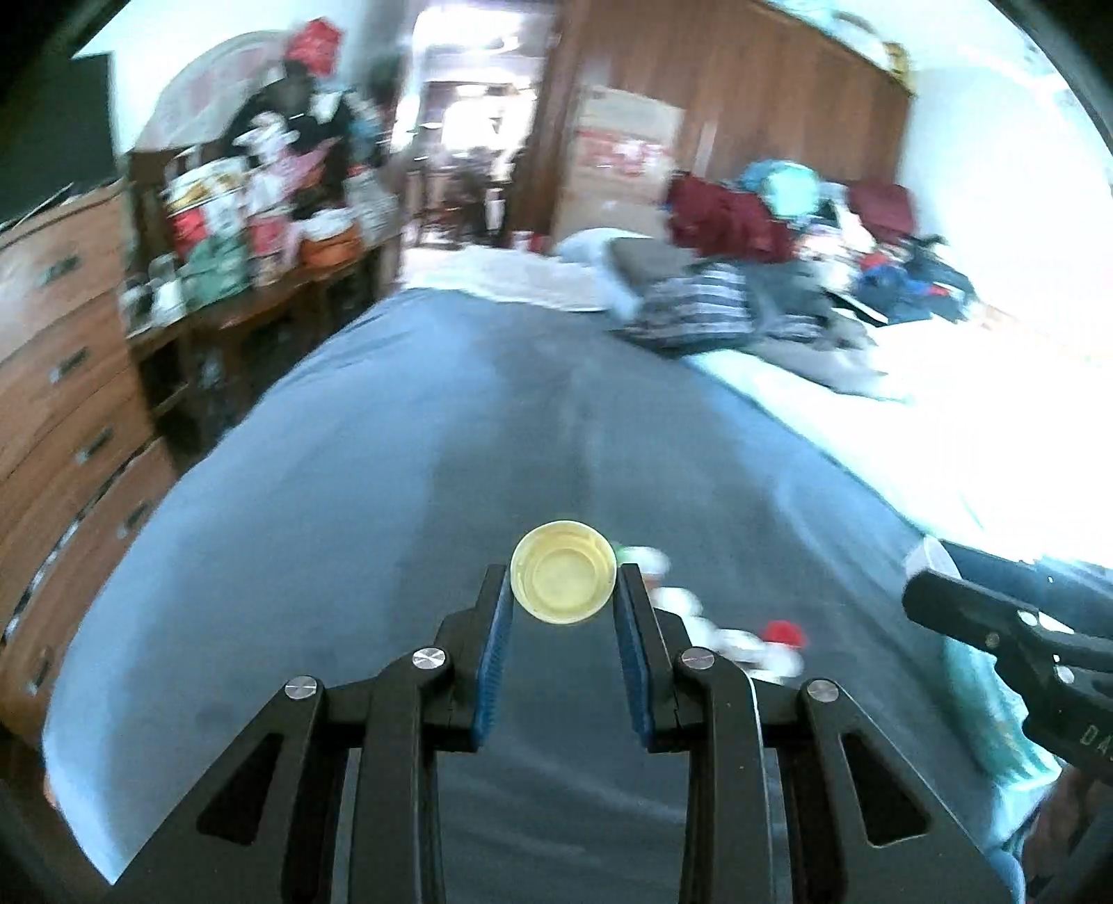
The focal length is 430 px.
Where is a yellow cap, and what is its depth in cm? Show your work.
Pixel: (562, 566)
Endpoints: (510, 572), (615, 572)
Span in pixels = 615 - 510 = 105 px
Actual span ~ 2.9 cm
Distance from the camera = focal length * actual span / span in pixels = 430 * 2.9 / 105 = 11.9 cm
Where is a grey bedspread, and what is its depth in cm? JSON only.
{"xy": [453, 422], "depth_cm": 41.8}
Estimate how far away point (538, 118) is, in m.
1.51
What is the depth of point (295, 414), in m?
0.37
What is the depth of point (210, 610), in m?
0.20
